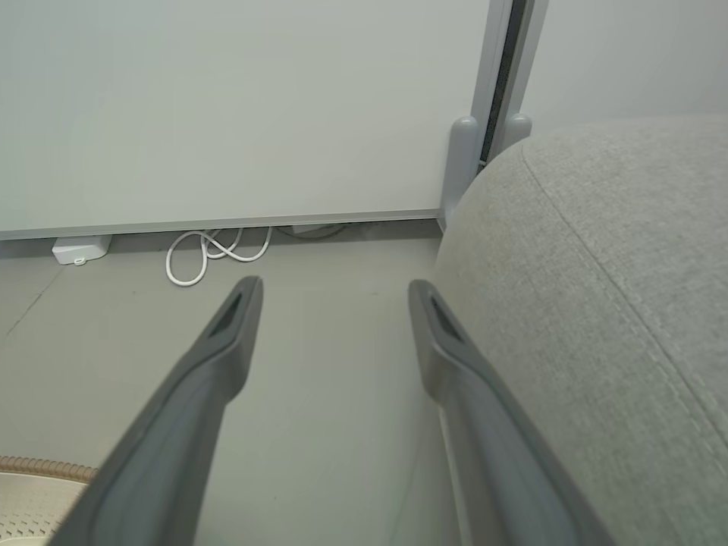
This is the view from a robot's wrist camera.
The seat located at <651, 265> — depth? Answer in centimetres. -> Around 16.5 cm.
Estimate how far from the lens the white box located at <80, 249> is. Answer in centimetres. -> About 68.3 cm from the camera.
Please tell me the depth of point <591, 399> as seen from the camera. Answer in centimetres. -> Depth: 15.4 cm.
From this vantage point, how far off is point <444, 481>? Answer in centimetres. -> It's 41.6 cm away.
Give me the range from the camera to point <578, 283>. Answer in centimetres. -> The camera is 18.1 cm from point <578, 283>.
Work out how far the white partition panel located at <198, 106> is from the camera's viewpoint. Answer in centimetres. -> The camera is 52.0 cm from the white partition panel located at <198, 106>.
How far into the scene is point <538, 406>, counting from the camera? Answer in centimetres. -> Somewhere near 17.7 cm.
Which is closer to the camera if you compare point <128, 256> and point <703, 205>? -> Point <703, 205> is closer.
